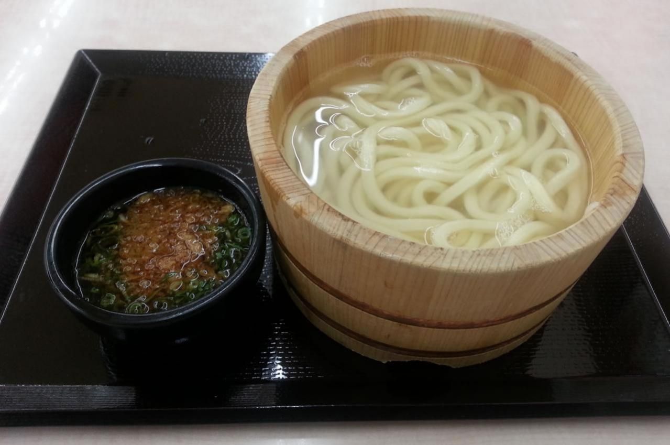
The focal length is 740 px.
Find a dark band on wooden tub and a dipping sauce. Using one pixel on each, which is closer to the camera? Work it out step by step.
Dark band on wooden tub: at (404, 317), depth ≈ 39.5 cm
Dipping sauce: at (162, 250), depth ≈ 44.1 cm
Comparison: 39.5 < 44.1
Answer: dark band on wooden tub
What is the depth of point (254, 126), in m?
0.41
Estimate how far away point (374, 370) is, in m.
0.43
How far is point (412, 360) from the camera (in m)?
0.43
